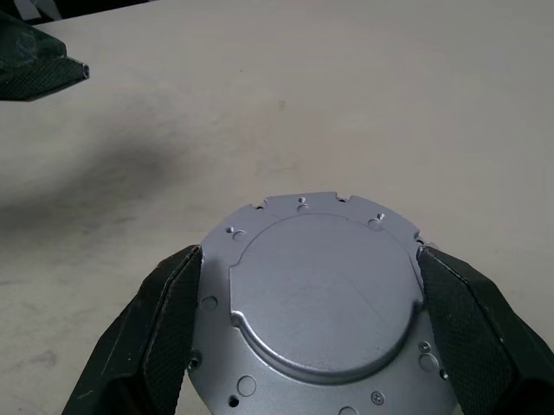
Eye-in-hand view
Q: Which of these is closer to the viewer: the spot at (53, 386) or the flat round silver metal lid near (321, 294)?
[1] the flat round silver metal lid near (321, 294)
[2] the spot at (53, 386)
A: 1
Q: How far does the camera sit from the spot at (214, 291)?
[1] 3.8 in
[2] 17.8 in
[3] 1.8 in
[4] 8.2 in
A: 1
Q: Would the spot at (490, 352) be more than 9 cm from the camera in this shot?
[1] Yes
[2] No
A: 2
